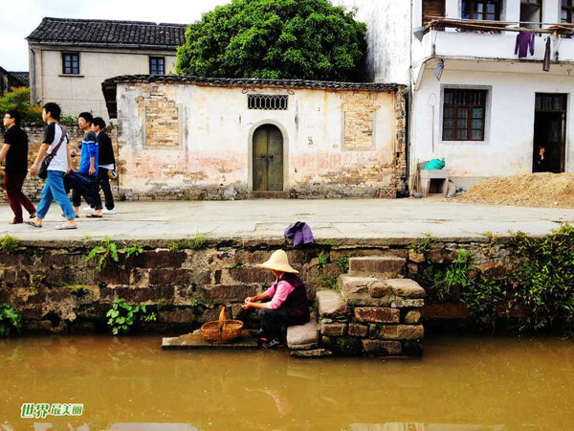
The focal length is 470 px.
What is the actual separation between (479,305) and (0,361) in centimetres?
444

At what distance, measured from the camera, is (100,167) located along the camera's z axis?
25.2 feet

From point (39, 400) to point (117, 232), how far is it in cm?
218

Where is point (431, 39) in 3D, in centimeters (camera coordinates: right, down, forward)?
(394, -478, 1273)

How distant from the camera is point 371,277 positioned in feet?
14.4

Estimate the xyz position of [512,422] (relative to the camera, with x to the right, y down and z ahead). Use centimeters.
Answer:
(141, 130, 293)

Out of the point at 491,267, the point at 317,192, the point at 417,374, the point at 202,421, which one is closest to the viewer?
the point at 202,421

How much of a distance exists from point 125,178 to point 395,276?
10.8 m

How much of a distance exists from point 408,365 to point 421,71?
1126cm

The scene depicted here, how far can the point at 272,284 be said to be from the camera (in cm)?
475

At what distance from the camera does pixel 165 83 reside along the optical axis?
13383 millimetres

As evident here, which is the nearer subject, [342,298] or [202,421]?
[202,421]

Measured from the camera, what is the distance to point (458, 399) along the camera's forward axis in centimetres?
327

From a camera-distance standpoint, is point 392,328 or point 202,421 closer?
point 202,421

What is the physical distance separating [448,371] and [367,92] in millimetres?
11599

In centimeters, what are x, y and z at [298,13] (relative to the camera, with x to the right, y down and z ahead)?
(41, -689, 1600)

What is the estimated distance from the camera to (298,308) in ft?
14.4

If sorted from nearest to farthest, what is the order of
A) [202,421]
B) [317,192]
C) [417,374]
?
1. [202,421]
2. [417,374]
3. [317,192]

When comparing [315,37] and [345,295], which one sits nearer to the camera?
[345,295]

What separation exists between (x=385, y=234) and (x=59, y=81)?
21.1 m

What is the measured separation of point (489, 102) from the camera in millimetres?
14148

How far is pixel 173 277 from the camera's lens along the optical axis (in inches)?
187

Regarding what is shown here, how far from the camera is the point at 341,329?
405 centimetres
